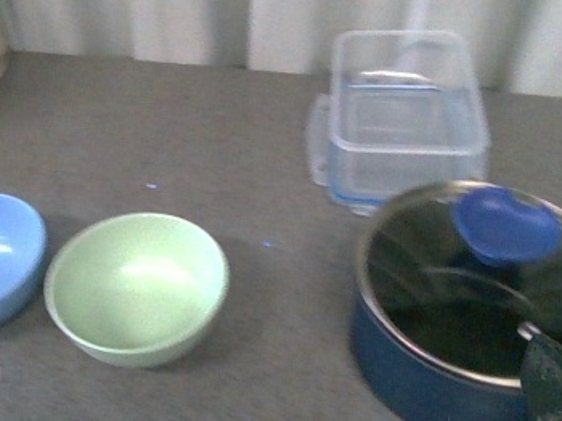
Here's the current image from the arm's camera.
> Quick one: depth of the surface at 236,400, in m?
In this image, the depth of the surface at 236,400 is roughly 0.453 meters.
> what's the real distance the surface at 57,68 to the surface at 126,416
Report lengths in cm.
The real-world distance between the surface at 57,68 and the surface at 126,416 is approximately 48.6 centimeters.
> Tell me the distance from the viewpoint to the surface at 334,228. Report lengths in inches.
From the lens, the surface at 334,228 is about 22.7 inches away.
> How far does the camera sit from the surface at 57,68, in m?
The camera is separated from the surface at 57,68 by 0.764 meters.
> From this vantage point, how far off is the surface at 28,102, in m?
Relative to the camera, the surface at 28,102 sits at a depth of 0.716 meters.
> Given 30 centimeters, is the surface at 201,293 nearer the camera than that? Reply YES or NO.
NO
